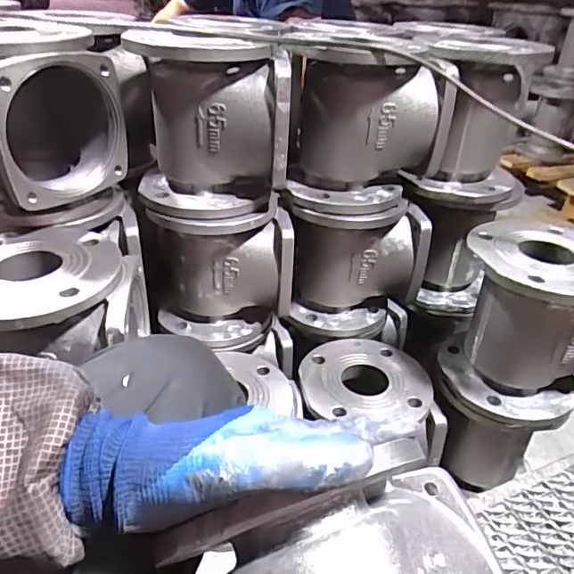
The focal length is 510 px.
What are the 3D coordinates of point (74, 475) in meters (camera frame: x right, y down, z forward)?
(-0.104, 0.092, 0.247)

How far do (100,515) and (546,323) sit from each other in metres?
0.518

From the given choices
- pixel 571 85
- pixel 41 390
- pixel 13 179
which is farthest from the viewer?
pixel 571 85

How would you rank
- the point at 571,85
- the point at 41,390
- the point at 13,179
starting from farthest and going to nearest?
the point at 571,85
the point at 13,179
the point at 41,390

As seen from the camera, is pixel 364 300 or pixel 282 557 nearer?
pixel 282 557

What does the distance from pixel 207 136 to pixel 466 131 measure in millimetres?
339

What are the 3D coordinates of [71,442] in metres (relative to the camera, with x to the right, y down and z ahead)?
(-0.107, 0.077, 0.252)

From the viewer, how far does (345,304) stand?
76.5 cm

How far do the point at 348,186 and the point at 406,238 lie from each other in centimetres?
11.6

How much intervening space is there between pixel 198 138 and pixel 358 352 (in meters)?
0.369

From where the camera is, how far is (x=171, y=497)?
0.242m

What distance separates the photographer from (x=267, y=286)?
0.703m

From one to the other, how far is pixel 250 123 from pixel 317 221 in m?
0.160

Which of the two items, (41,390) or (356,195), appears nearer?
(41,390)

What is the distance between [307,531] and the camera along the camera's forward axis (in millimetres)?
283

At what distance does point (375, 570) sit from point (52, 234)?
1.602 ft

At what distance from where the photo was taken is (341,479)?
240mm

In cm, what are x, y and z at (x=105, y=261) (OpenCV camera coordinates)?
(-19.3, -2.7, 53.7)

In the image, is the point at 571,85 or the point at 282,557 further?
the point at 571,85

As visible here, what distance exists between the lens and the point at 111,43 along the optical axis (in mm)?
666

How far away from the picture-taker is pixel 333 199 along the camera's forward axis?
0.661 m

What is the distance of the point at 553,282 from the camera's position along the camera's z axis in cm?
53.0

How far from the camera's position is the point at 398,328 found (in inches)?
34.00
